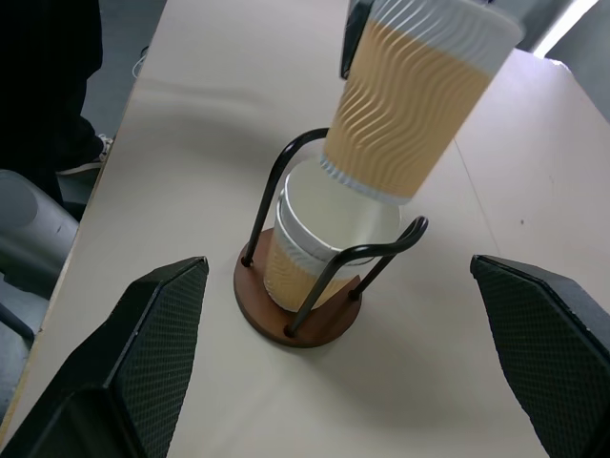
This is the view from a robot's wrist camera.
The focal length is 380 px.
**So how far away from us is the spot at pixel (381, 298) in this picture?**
~321 millimetres.

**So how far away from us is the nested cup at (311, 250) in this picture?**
~206 millimetres.

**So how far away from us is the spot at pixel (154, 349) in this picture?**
~69 millimetres.

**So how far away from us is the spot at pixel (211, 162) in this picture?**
~351 millimetres.

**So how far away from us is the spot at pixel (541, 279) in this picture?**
~77 millimetres.

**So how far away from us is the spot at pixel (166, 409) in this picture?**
~72 millimetres.

